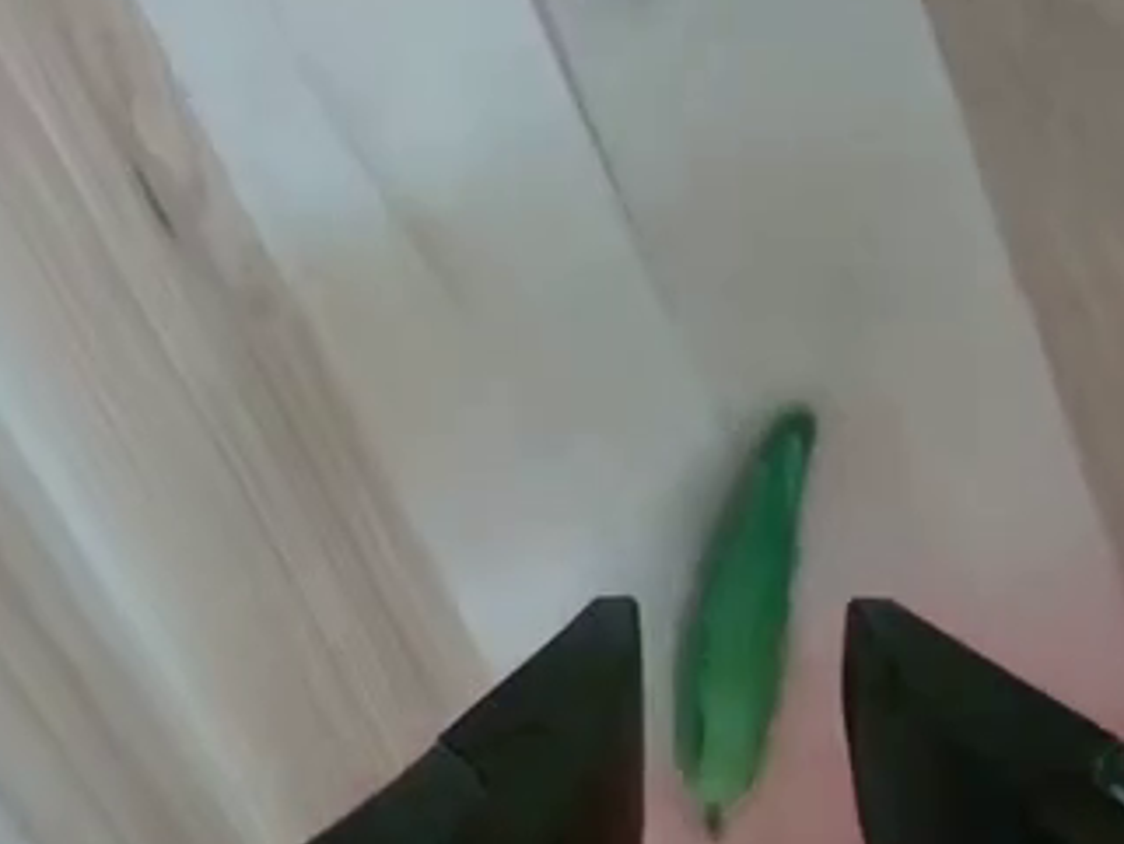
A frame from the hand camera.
More than 0.026 meters wide: is that true of the small green chilli seen at (740, 611)?
no

Quick one: depth of the small green chilli seen at (740, 611), in metres? A rough figure will do.
0.15 meters

